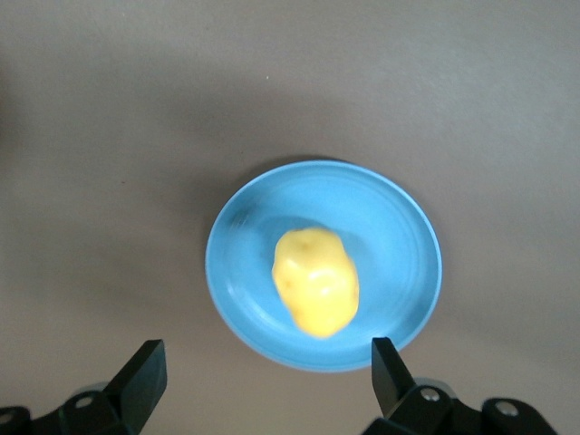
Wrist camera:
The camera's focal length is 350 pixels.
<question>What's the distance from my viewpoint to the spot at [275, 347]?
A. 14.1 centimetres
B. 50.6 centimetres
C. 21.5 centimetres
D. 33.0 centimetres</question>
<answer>D</answer>
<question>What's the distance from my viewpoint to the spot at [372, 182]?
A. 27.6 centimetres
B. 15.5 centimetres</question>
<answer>A</answer>
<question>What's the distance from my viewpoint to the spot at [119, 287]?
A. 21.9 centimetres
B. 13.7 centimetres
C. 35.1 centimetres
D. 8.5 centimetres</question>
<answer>C</answer>
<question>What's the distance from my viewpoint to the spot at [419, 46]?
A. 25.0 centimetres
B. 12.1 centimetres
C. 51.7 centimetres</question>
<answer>A</answer>
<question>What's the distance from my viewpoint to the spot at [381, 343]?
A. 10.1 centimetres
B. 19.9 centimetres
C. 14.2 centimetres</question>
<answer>C</answer>
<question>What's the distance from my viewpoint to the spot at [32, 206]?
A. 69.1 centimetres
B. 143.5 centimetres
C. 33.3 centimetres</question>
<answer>C</answer>
